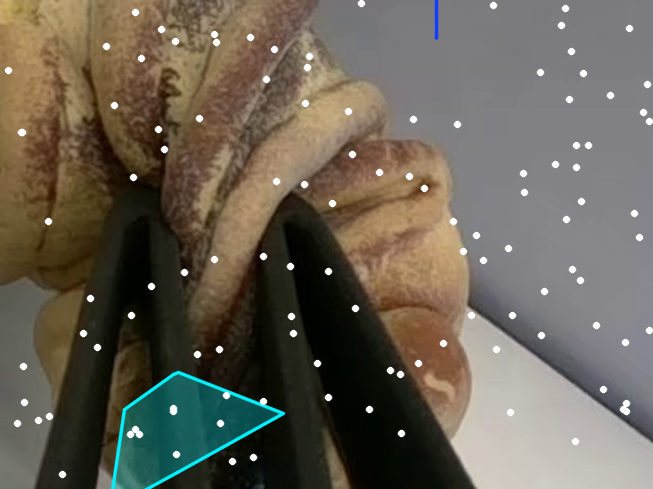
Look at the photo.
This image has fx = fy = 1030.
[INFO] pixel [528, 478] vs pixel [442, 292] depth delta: 106 mm
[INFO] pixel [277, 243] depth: 107 mm
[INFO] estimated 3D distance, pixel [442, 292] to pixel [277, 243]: 26 mm
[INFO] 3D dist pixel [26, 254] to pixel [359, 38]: 103 mm
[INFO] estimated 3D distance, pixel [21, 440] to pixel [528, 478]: 117 mm
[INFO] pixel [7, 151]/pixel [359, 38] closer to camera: pixel [7, 151]
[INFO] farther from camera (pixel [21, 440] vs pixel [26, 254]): pixel [21, 440]
